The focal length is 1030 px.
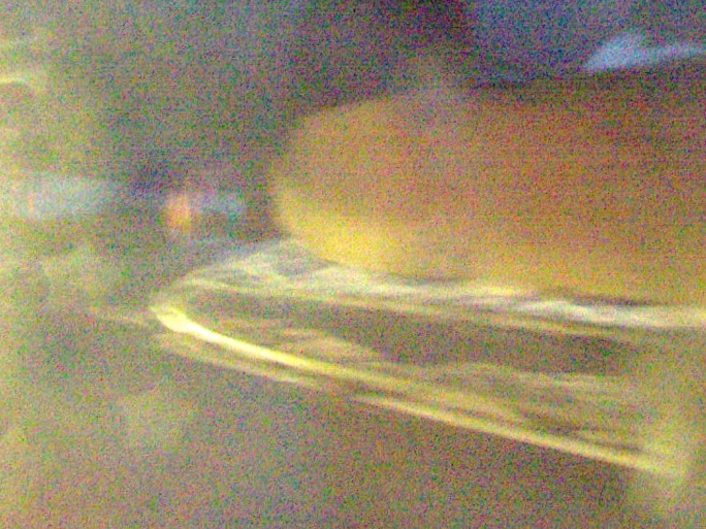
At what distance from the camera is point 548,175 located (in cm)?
838

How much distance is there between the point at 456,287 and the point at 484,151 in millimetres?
1184

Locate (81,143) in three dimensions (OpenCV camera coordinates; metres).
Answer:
(-18.45, -8.26, 74.34)

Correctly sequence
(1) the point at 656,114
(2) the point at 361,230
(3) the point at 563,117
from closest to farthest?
(1) the point at 656,114 → (3) the point at 563,117 → (2) the point at 361,230

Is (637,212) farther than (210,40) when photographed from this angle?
No

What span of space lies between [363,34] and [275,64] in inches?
1792

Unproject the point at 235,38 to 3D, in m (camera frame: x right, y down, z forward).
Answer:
(-7.02, -13.37, 63.19)

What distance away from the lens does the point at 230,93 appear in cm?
6500

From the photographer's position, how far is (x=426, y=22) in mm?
18990

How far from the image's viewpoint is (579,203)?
26.9 feet

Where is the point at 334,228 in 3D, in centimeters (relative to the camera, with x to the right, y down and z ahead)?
(-18, -40, 1188)

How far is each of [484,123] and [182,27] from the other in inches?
2182

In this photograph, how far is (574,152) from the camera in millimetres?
8168

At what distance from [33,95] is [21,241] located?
11.1 m

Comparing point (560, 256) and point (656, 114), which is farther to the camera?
point (560, 256)

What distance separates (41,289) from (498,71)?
569cm

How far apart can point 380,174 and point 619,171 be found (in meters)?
3.01

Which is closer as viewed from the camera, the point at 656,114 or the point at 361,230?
the point at 656,114

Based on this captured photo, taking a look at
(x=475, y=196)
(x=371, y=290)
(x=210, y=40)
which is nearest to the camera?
(x=475, y=196)

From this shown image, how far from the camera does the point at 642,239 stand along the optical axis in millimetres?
7776

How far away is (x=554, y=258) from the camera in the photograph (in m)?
8.45

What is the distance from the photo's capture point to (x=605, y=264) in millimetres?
8035

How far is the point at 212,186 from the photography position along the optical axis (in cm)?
6824
